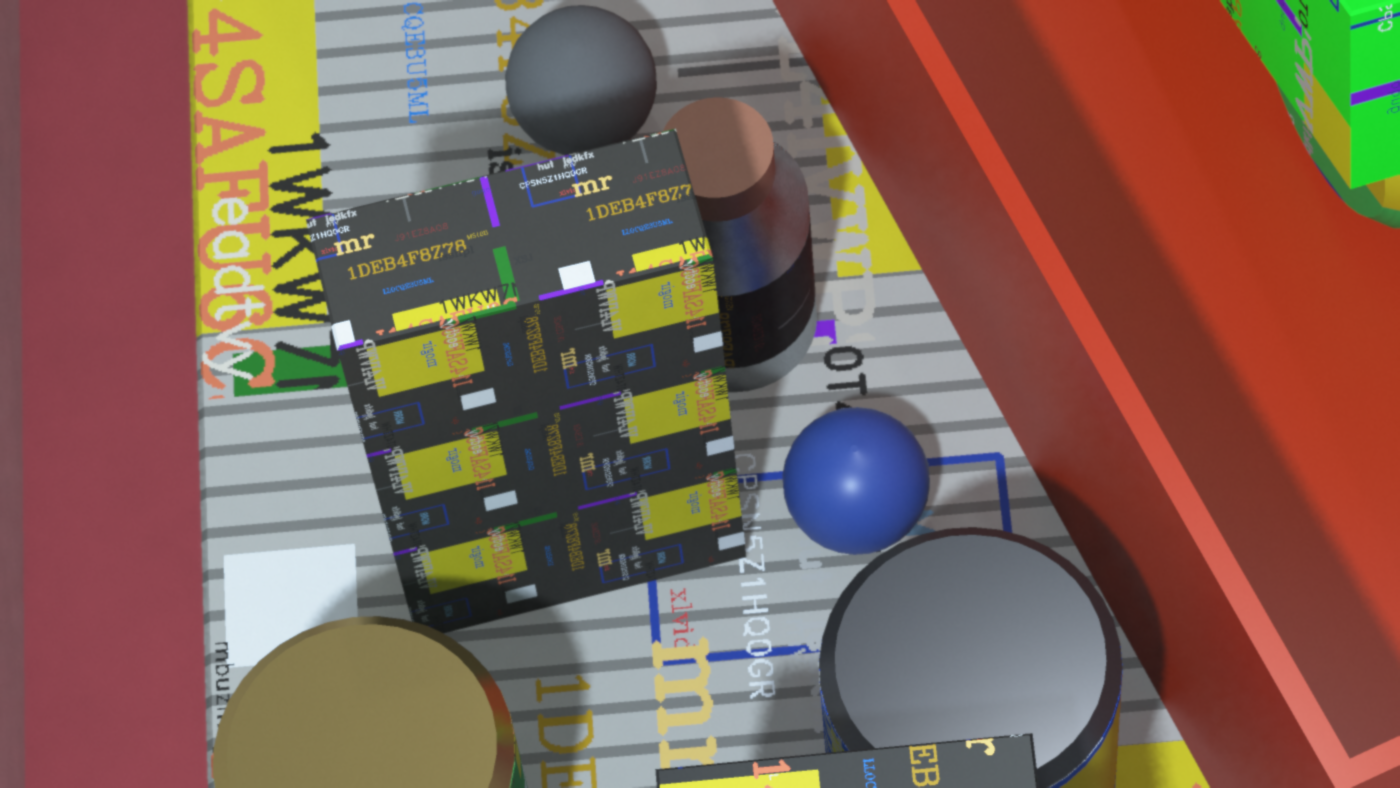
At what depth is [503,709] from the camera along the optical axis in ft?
3.76

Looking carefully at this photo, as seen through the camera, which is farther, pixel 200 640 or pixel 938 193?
pixel 200 640

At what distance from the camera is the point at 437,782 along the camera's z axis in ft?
3.73

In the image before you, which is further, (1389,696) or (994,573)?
(1389,696)

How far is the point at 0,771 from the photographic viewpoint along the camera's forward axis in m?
2.19

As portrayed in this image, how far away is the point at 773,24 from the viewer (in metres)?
1.35

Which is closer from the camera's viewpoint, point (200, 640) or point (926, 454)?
point (926, 454)

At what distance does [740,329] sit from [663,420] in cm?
8.1

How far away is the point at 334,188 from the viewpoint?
133.8cm

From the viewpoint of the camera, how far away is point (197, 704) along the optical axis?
7.448ft

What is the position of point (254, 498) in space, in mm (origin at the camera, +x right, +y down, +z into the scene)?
(-123, 29, 1295)

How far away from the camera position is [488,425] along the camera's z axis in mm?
1171

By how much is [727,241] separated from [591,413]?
79 millimetres

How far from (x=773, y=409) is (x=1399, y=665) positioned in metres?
0.19

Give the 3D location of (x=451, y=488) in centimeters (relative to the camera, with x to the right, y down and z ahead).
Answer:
(-6.3, 2.4, 119.7)

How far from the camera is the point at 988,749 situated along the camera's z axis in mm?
1070

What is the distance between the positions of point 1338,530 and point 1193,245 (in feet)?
0.31
